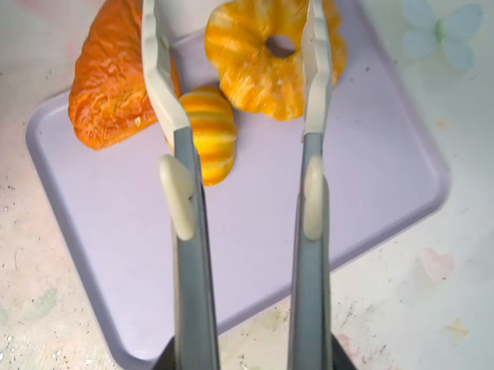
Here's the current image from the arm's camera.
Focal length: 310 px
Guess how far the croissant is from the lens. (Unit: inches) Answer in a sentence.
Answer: The croissant is at a depth of 10.9 inches.
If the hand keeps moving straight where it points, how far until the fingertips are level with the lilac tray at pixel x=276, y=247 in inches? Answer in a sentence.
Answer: The along-axis distance from the fingertips to the lilac tray works out to 7.7 inches.
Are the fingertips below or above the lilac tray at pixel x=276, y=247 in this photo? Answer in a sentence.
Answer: The fingertips appear below the lilac tray at pixel x=276, y=247 in the photo.
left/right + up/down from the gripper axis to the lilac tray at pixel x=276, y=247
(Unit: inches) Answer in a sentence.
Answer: The in-plane displacement from the gripper axis to the lilac tray at pixel x=276, y=247 amounts to 1.3 inches right and 4.8 inches down.
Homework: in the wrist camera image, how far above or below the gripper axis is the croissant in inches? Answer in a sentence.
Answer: Viewed through the wrist-mounted camera, the croissant is displaced vertically from the gripper's boresight by 1.1 inches up.
